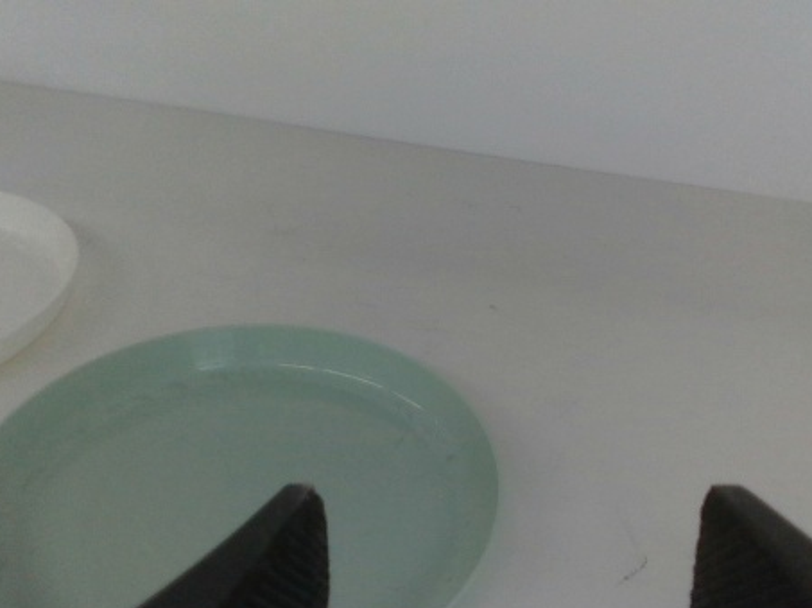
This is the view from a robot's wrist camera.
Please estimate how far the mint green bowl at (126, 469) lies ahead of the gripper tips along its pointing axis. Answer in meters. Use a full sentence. The forward offset of the mint green bowl at (126, 469) from the gripper's fingertips along the approach axis is 0.176 m.
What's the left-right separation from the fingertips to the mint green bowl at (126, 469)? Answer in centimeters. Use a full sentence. The lateral offset of the mint green bowl at (126, 469) from the gripper fingertips is 14.3 cm to the left.
